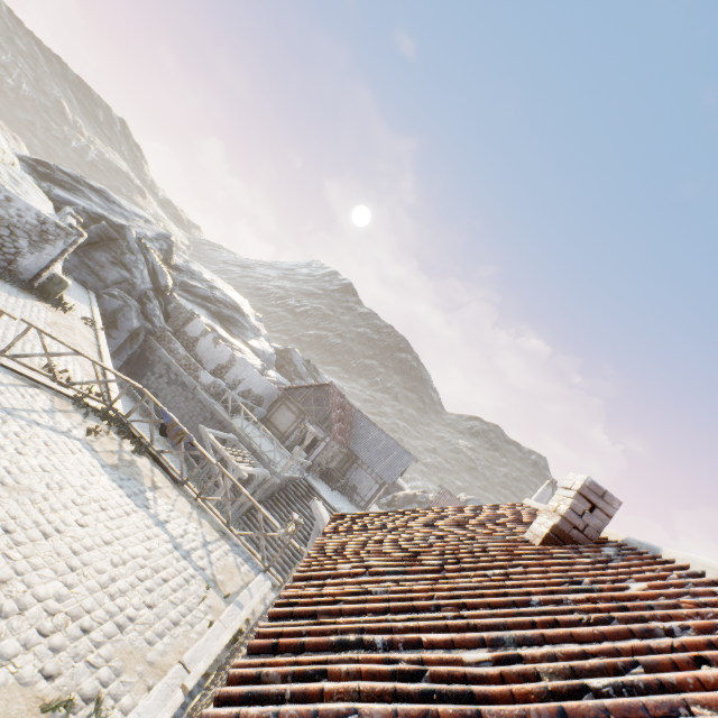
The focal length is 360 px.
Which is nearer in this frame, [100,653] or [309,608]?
[309,608]

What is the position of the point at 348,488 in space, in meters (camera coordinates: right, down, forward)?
(-0.86, 10.43, 28.91)

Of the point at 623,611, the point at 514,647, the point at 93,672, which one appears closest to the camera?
the point at 514,647

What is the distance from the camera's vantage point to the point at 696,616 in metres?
2.79

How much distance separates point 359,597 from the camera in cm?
346

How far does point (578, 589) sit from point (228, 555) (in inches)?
347

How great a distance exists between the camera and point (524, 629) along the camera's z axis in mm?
2795

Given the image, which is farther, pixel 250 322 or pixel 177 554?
pixel 250 322

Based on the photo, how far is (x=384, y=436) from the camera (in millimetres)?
32125

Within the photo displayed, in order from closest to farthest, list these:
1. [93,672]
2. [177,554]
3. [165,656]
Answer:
[93,672] < [165,656] < [177,554]

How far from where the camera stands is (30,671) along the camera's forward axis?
4344 millimetres

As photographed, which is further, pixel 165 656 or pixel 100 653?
pixel 165 656

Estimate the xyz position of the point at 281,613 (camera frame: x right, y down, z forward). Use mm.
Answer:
(-712, 2320, 3277)

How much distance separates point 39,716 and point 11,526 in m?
2.88

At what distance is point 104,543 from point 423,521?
6050 millimetres

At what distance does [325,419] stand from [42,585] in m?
21.4

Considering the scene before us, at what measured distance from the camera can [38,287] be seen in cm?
1522

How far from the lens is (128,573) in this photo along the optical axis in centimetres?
663

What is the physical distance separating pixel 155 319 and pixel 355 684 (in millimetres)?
27692

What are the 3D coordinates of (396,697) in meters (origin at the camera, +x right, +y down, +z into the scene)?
(0.22, 1.99, 2.12)

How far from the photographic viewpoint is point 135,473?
374 inches

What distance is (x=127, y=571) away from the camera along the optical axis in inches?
262

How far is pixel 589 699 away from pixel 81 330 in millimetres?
19353
